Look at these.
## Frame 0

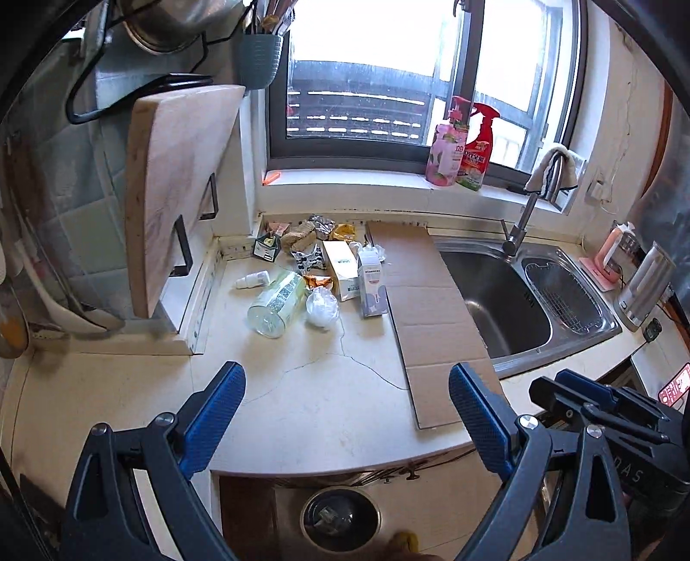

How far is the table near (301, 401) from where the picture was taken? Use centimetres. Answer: Around 34.1 centimetres.
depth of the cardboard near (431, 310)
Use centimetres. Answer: Around 46.9 centimetres.
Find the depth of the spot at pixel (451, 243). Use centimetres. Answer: Around 67.6 centimetres.
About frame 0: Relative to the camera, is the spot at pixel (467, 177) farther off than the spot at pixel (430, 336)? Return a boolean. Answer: True
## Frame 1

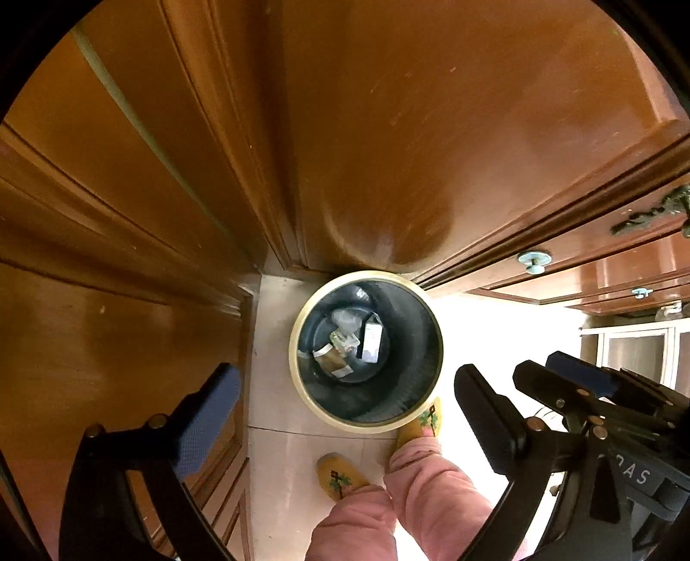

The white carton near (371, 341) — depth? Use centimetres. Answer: Around 53.1 centimetres.
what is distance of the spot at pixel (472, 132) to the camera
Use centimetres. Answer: Around 10.3 centimetres.
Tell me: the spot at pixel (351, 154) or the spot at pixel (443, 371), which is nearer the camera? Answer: The spot at pixel (351, 154).
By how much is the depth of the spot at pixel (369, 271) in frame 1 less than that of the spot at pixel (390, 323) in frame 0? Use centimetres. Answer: 7.5 centimetres.
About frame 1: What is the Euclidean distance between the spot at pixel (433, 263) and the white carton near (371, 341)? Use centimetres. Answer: Around 25.1 centimetres.
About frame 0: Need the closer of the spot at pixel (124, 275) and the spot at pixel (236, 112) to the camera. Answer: The spot at pixel (124, 275).
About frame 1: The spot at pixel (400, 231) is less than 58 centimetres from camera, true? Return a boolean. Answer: True
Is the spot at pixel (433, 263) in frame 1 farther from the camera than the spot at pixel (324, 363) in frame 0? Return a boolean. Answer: False
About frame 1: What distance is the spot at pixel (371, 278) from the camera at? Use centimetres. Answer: Around 38.3 centimetres.
